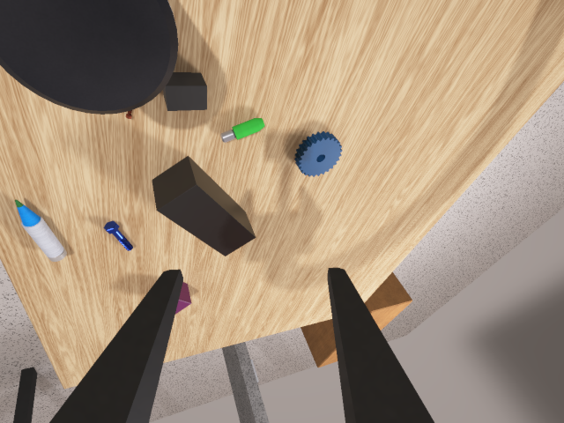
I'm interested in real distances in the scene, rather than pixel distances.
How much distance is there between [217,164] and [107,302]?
276 millimetres

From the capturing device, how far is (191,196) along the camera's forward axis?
0.965 ft

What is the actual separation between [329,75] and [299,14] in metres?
0.067

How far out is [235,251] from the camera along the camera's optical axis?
46.6 centimetres

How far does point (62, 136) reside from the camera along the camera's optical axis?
0.844 feet

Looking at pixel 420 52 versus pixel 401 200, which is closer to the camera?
pixel 420 52

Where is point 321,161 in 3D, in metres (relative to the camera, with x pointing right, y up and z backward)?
(0.048, 0.060, -0.373)

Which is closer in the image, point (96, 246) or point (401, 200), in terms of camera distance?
point (96, 246)

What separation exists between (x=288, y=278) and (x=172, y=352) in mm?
299

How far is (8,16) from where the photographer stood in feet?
0.376

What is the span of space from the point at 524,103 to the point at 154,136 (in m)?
0.526

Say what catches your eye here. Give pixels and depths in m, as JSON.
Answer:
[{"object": "marker", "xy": [40, 233], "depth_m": 0.298}, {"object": "bolt", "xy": [117, 234], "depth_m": 0.344}, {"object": "block", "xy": [186, 92], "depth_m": 0.244}, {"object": "gear", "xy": [318, 153], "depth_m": 0.362}, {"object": "plug", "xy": [243, 129], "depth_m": 0.303}]

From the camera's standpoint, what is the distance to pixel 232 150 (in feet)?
1.084

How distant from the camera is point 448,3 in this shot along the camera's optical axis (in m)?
0.299

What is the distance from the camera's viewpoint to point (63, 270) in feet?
1.199

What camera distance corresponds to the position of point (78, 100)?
14.3cm

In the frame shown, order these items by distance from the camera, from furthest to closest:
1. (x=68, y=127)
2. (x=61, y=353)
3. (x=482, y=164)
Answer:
(x=482, y=164), (x=61, y=353), (x=68, y=127)

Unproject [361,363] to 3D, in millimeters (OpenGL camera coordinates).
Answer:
(21, -40, -82)
